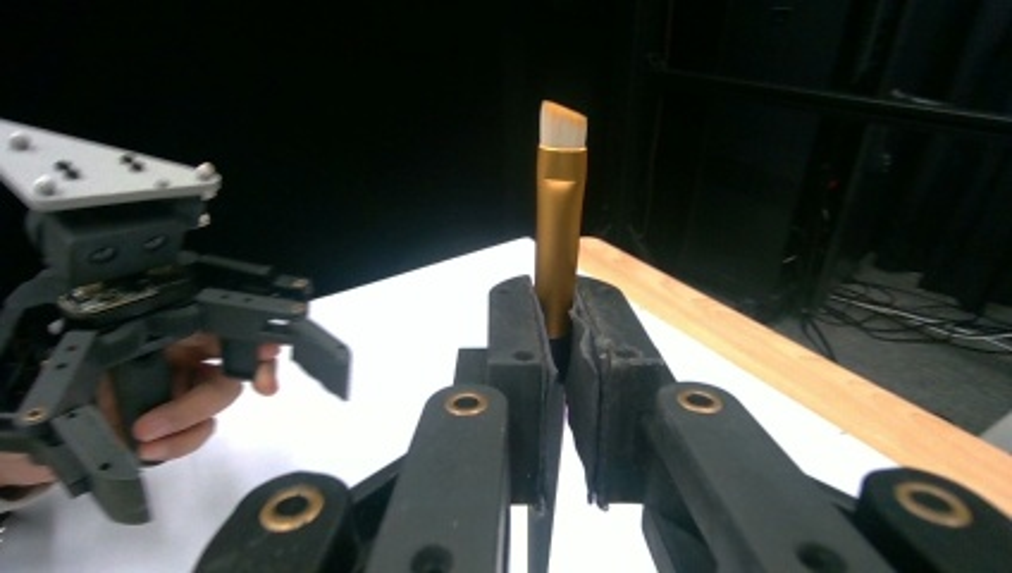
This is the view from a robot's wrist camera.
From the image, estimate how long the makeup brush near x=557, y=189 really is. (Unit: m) approx. 0.045 m
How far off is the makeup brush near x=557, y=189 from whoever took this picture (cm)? approx. 9.4 cm
